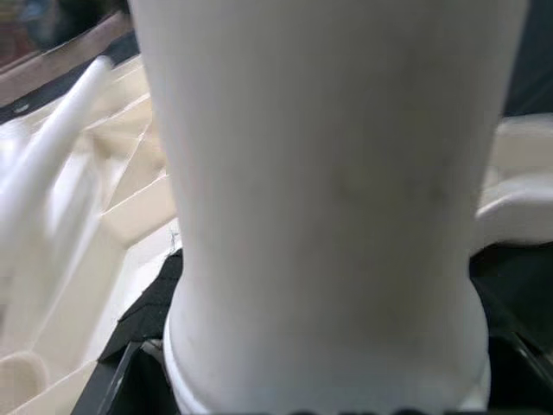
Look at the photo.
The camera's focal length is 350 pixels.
<question>Quick one: depth of the surface at [441, 372]?</question>
<answer>0.061 meters</answer>
<question>Quick one: depth of the surface at [99, 376]?</question>
<answer>0.058 meters</answer>
<question>Quick one: depth of the surface at [492, 359]?</question>
<answer>0.066 meters</answer>
<question>Quick one: depth of the surface at [149, 347]?</question>
<answer>0.063 meters</answer>
